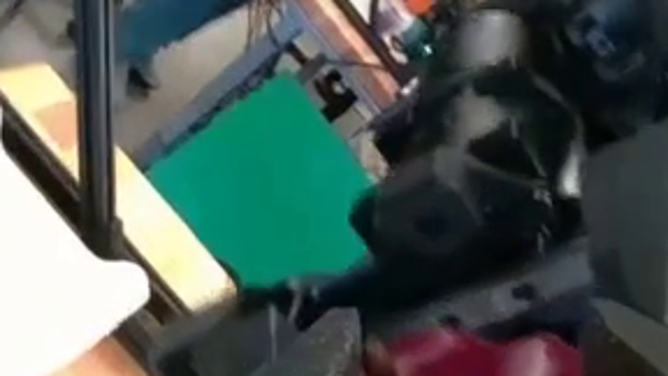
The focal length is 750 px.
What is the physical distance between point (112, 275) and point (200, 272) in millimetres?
211

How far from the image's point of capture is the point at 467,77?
228 millimetres

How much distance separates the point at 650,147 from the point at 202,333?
118 mm

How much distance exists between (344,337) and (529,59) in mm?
161

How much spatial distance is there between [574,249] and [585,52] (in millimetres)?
89

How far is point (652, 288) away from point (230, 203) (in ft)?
6.201

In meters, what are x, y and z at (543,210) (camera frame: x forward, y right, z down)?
(0.172, 0.049, 0.005)

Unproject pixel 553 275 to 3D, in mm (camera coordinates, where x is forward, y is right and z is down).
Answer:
(169, 50, 20)

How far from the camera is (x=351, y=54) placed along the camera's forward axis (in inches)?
73.67

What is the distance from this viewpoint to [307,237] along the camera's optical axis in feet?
6.310

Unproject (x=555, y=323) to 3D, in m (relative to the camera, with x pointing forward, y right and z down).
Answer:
(0.174, 0.053, 0.032)

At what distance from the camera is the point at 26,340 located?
485mm

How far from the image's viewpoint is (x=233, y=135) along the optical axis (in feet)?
6.457

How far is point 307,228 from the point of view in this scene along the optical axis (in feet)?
6.301

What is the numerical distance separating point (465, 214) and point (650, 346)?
0.297ft

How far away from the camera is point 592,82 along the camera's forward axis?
0.742 ft

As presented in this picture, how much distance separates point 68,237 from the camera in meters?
0.560

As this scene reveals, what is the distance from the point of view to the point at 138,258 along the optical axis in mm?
680
